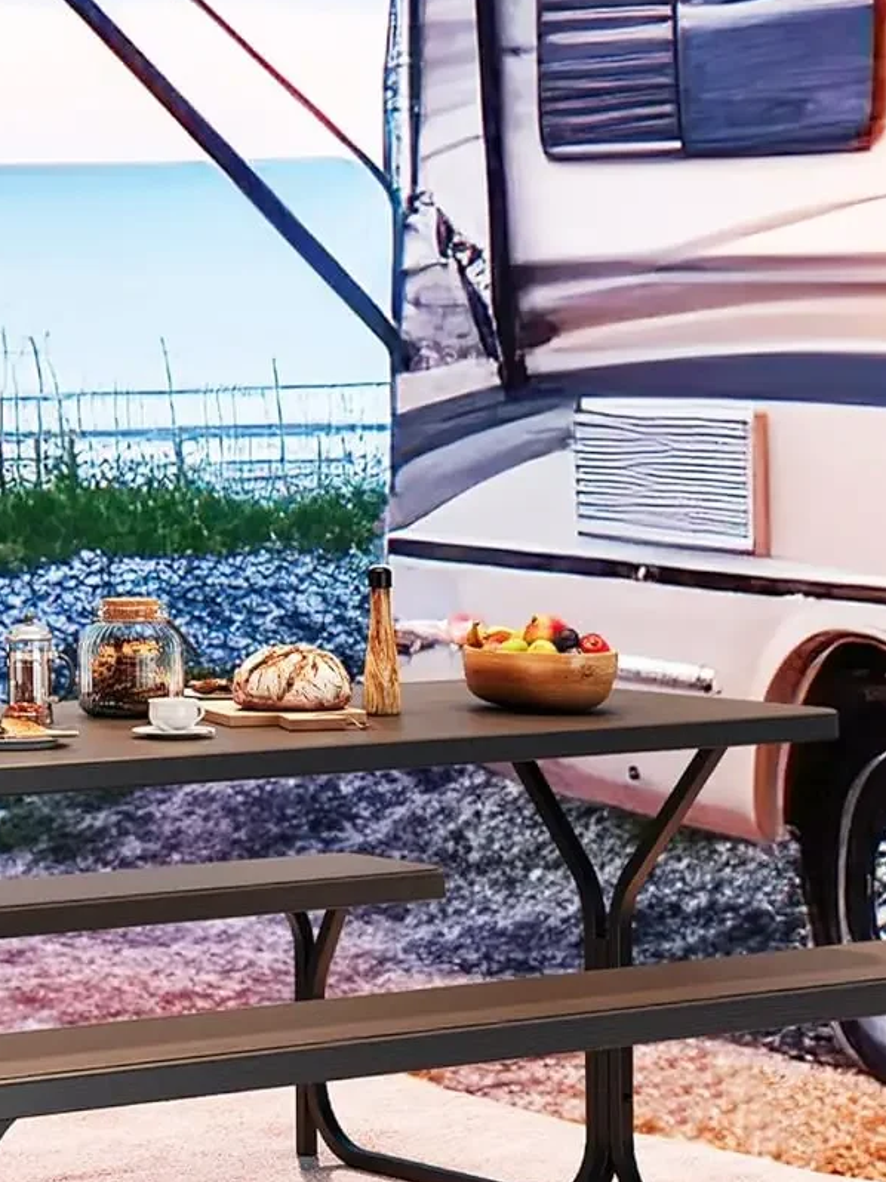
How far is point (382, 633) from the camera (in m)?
4.938
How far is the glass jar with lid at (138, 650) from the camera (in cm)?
496.1
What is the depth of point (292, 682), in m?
4.820
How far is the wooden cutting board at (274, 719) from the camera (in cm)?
480.9
